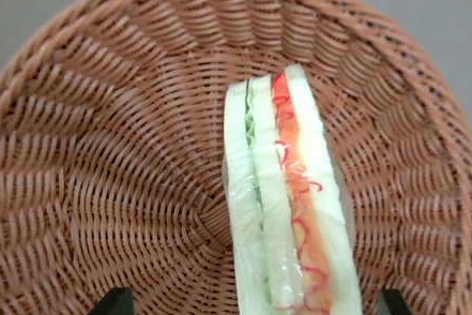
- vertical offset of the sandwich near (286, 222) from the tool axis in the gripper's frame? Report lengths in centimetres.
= up: 2.6
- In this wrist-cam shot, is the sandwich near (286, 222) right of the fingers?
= yes
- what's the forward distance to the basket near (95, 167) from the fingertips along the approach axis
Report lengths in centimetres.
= 11.2
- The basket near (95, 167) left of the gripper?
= yes
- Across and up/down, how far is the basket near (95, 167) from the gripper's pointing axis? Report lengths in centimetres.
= left: 11.3, up: 3.1
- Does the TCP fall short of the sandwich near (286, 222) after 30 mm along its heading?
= no
